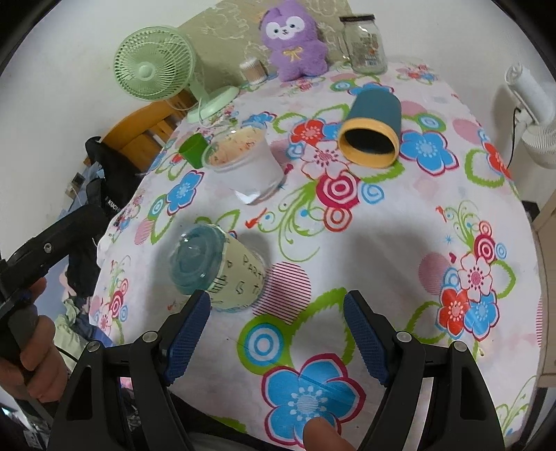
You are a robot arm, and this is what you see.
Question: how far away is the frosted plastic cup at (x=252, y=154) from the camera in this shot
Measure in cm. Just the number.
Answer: 19.2

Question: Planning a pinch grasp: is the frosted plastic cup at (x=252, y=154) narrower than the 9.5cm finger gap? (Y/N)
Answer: Y.

